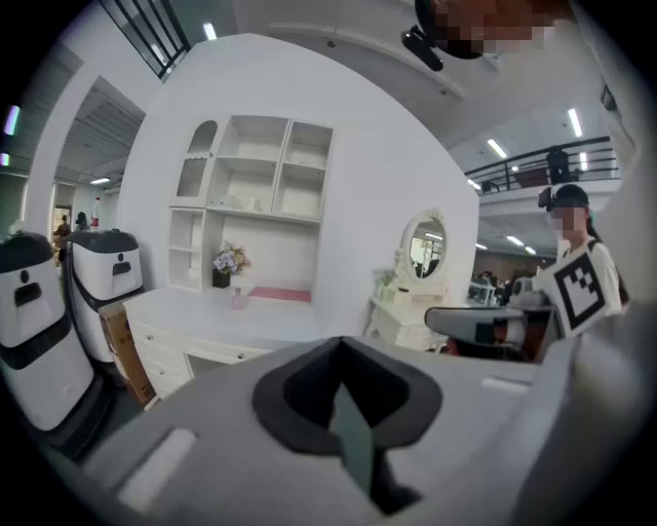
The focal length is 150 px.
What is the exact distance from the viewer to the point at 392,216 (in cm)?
117.9

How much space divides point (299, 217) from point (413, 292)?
3.397 feet

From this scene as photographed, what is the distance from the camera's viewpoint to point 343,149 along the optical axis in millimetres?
1027

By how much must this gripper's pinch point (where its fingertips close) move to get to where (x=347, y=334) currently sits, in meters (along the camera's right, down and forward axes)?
(0.123, 0.571, 1.136)

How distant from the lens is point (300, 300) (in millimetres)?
915

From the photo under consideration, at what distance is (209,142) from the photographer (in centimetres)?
63.6

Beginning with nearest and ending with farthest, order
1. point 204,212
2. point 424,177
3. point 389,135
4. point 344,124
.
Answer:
1. point 204,212
2. point 344,124
3. point 389,135
4. point 424,177

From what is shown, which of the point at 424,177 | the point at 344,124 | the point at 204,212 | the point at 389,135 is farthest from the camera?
the point at 424,177

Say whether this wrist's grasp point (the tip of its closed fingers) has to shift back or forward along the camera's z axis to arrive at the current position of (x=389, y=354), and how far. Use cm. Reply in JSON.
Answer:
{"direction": "back", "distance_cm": 3.5}

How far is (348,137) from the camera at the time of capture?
3.341 feet

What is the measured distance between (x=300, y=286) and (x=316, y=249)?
1.103 ft

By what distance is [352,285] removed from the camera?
1191 mm

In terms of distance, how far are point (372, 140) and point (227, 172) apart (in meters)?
1.12

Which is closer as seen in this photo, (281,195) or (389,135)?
(281,195)

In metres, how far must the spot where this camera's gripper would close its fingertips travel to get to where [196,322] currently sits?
0.72

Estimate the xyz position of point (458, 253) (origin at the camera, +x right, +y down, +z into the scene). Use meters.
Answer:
(1.355, -0.088, 1.393)

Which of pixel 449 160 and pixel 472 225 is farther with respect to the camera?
pixel 472 225

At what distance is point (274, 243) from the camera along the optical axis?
41.07 inches

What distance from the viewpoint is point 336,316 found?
1201 mm

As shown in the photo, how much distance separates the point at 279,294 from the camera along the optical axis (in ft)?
3.13

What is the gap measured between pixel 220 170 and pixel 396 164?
1.31 metres

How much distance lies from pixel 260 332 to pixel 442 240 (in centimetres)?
160.6

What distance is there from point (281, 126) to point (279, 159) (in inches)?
11.94

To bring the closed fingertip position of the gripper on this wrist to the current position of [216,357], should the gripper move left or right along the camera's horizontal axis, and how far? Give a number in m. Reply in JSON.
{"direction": "left", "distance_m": 0.483}

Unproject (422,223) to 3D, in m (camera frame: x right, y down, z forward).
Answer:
(0.796, -0.336, 1.233)

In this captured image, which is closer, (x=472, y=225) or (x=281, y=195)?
(x=281, y=195)

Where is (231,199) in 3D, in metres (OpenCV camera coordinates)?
(-0.618, -0.379, 0.815)
